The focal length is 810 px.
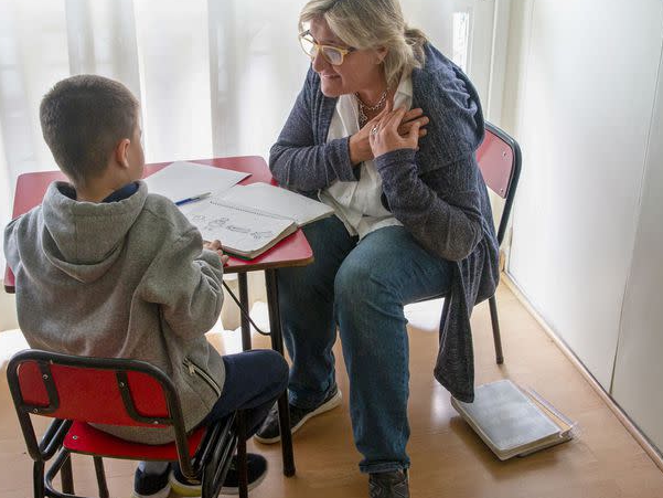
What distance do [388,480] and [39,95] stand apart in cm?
142

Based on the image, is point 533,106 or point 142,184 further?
point 533,106

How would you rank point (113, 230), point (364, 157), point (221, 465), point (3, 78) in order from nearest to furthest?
point (113, 230) < point (221, 465) < point (364, 157) < point (3, 78)

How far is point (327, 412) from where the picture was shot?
85.9 inches

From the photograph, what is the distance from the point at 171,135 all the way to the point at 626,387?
1440 mm

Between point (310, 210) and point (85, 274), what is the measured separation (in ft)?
2.06

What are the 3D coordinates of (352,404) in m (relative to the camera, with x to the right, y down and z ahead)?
(0.05, 0.35, 1.81)

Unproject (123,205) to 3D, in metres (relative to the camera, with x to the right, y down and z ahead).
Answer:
(-0.32, -0.07, 1.26)

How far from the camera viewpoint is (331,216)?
203cm

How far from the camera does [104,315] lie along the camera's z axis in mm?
1300

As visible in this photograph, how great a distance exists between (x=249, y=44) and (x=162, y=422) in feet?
4.45

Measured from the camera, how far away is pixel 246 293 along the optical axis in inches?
82.7

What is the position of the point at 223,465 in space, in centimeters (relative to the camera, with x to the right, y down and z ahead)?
(-20, 41, 154)

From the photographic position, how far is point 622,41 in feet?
6.56

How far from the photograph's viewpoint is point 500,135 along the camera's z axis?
83.2 inches

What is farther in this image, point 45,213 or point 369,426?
point 369,426

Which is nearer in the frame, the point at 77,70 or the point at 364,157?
the point at 364,157

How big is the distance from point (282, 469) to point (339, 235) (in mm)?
585

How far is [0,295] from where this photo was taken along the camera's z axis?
246 centimetres

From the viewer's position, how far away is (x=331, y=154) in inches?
73.6

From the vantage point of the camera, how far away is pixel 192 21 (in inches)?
90.0

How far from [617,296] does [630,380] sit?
0.71 ft

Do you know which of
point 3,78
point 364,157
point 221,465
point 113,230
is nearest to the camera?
point 113,230
